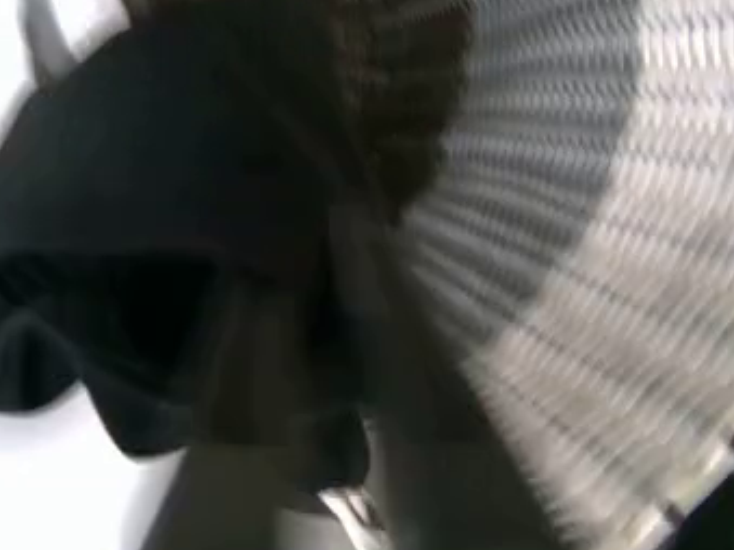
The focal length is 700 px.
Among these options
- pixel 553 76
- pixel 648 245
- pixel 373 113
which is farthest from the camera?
pixel 373 113

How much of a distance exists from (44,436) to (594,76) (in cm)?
56.2

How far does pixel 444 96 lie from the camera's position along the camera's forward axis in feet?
1.896

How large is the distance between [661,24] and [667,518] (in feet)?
0.864

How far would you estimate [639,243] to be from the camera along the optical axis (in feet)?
1.356

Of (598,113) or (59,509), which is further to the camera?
(59,509)

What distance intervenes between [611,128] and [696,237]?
94mm

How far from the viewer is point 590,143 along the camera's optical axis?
1.508ft

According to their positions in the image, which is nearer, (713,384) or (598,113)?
(713,384)

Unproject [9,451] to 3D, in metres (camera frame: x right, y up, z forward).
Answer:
(-0.339, -0.169, 0.626)

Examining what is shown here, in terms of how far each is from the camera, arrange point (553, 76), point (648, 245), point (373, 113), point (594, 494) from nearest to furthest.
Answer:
point (594, 494) → point (648, 245) → point (553, 76) → point (373, 113)

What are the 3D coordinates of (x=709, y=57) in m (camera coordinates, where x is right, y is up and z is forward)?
(0.178, 0.115, 0.393)

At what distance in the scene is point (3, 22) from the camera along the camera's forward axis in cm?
52.8

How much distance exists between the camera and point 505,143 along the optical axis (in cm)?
51.9

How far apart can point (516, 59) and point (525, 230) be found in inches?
5.15

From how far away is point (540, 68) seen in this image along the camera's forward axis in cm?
49.8

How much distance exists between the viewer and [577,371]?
0.395 m

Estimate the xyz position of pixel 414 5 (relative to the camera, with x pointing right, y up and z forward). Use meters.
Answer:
(0.038, 0.224, 0.583)

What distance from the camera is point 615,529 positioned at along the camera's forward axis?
32.7cm

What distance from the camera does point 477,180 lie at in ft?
1.742

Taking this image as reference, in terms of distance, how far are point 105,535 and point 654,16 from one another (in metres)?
0.664

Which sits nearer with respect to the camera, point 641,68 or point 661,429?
point 661,429

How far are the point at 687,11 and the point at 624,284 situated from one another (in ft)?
0.495
